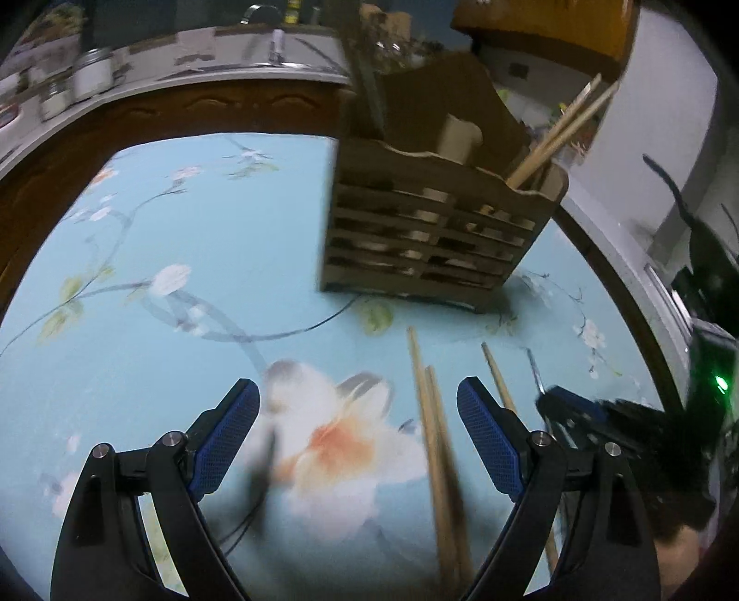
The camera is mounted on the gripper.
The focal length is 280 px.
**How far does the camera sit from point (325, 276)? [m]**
0.200 m.

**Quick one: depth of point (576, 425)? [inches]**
5.4 in.

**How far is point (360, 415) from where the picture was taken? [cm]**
15.5 cm.

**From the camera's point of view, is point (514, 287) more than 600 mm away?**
No.

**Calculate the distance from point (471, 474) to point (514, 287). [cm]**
19.4 cm.

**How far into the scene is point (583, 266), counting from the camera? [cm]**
34.4 cm.

